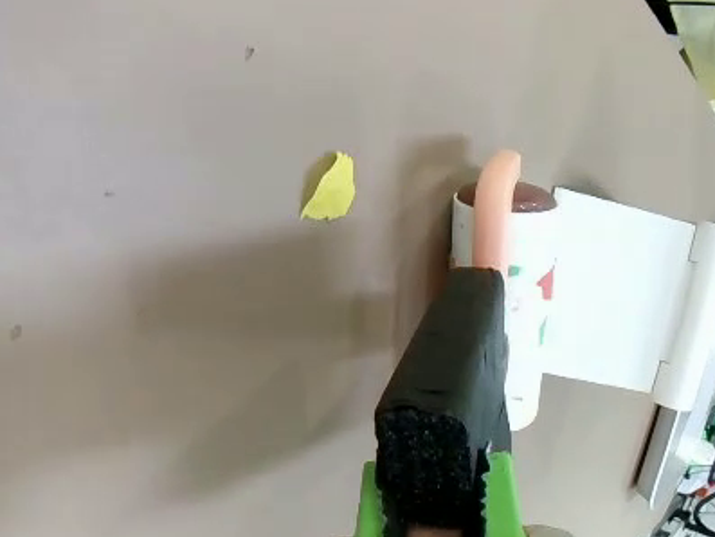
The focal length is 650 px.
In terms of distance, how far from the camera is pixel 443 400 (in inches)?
4.86

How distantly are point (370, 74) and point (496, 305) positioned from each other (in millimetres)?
89

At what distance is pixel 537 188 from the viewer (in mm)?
296

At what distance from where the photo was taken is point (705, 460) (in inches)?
73.95

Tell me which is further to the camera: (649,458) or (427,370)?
(649,458)

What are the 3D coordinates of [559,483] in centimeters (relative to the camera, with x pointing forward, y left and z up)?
(47.3, -15.7, -16.8)

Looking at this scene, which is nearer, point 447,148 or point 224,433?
point 224,433

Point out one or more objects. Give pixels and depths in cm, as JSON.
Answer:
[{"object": "yellow paper scrap", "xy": [326, 186], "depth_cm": 21.1}]

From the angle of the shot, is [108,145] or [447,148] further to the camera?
[447,148]

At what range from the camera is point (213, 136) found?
0.571 ft

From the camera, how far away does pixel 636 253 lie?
1.104 ft

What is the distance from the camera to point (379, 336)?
0.830ft

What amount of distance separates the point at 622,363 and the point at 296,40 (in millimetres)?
259

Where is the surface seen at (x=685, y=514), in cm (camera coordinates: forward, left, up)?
(219.8, -128.1, -95.5)

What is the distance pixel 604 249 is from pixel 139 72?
10.53 inches

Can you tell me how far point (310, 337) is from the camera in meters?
0.22

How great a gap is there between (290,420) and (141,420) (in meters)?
0.06

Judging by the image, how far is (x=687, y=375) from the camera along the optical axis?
0.33 metres
